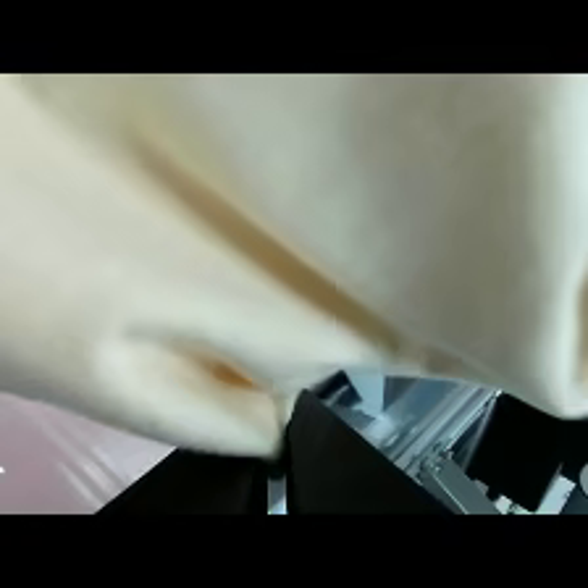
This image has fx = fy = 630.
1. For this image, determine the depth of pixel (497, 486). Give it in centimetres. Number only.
61.5
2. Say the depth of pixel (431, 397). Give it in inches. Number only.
18.1
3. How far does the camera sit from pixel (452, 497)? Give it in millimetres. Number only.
451
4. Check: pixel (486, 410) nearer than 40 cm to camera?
No.
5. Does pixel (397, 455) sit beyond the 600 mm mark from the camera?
No.
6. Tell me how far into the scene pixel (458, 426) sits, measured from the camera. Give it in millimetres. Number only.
517
